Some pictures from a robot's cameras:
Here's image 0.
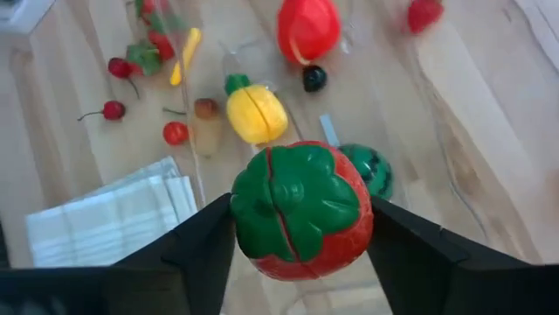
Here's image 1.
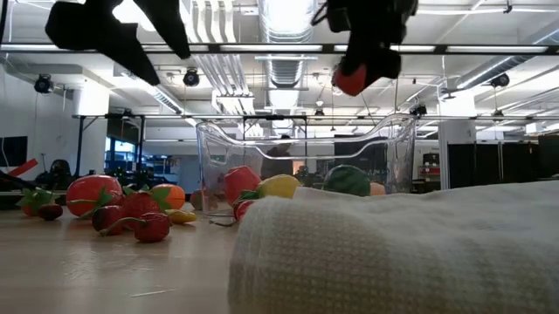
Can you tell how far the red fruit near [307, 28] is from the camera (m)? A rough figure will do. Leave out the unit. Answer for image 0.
0.24

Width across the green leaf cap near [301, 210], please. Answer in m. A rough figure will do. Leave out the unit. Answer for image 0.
0.04

